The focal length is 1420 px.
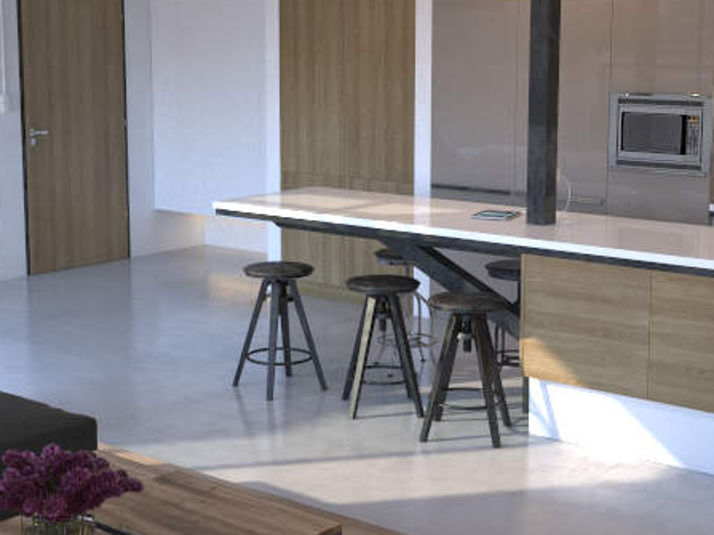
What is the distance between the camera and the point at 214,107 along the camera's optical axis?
1053 centimetres

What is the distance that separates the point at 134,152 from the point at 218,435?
4.89m

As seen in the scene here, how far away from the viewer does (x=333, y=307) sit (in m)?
9.14

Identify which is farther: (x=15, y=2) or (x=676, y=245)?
(x=15, y=2)

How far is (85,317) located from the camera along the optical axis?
29.0 ft

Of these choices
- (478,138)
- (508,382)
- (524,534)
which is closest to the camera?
(524,534)

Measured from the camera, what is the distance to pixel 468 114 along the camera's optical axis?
845cm

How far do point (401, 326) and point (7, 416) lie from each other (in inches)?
97.3

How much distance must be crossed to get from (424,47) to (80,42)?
3.01 m

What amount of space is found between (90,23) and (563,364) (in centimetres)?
552

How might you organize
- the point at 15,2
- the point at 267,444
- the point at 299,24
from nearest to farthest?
the point at 267,444, the point at 299,24, the point at 15,2

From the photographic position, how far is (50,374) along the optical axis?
293 inches

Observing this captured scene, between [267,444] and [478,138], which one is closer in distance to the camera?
[267,444]

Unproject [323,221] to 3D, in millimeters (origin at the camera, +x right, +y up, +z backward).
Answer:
(-166, 227, -6939)

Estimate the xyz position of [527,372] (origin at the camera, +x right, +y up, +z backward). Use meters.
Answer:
(0.75, -0.46, -6.32)

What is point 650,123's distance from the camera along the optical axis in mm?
7717

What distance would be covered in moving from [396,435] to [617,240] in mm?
1308

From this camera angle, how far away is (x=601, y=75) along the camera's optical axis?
7856mm

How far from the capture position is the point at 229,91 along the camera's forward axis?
34.2ft

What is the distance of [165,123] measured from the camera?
10890 mm

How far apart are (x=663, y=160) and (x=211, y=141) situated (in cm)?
399

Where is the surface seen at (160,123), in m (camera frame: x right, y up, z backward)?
(-1.53, 1.12, -10.92)

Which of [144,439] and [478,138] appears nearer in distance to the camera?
[144,439]
